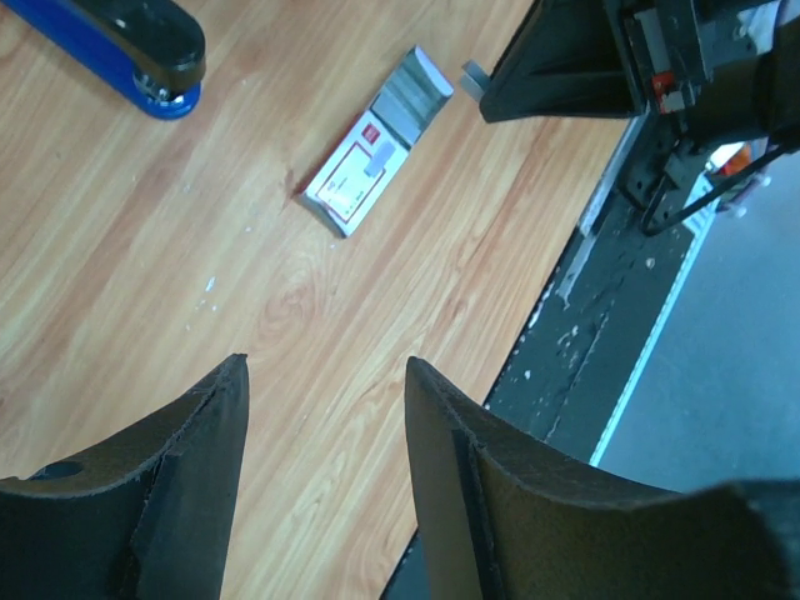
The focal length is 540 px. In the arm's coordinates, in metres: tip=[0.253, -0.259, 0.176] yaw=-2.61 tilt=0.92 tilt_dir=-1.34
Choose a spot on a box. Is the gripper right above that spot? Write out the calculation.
Box: at (355, 174)
Going straight down, the gripper lands at: (216, 326)
Gap right in the image ≈ 0.079 m
Gap up in the image ≈ 0.091 m
Image right, in the arm's axes = (cos(yaw), sin(yaw)) = (cos(-2.61), sin(-2.61)) = (-0.862, -0.507)
Image up, in the arm's axes = (-sin(yaw), cos(yaw)) = (0.507, -0.862)
Move = gap right × image right + gap up × image up = 0.079 × (-0.862, -0.507) + 0.091 × (0.507, -0.862) = (-0.022, -0.118) m
Target = tip + move = (0.253, -0.259) + (-0.022, -0.118) = (0.231, -0.377) m
Length of the move = √((-0.022)² + (-0.118)²) = 0.120 m
Lined up (within 0.02 m)? 0.120 ≥ 0.02, so no
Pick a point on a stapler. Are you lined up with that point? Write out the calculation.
Stapler: at (135, 38)
Going straight down, the gripper lands at: (216, 326)
Gap right in the image ≈ -0.048 m
Gap up in the image ≈ 0.126 m
Image right, in the arm's axes = (cos(yaw), sin(yaw)) = (cos(-2.61), sin(-2.61)) = (-0.862, -0.507)
Image up, in the arm's axes = (-sin(yaw), cos(yaw)) = (0.507, -0.862)
Move = gap right × image right + gap up × image up = -0.048 × (-0.862, -0.507) + 0.126 × (0.507, -0.862) = (0.105, -0.084) m
Target = tip + move = (0.253, -0.259) + (0.105, -0.084) = (0.358, -0.343) m
Length of the move = √(0.105² + (-0.084)²) = 0.134 m
Lined up (within 0.02 m)? 0.134 ≥ 0.02, so no
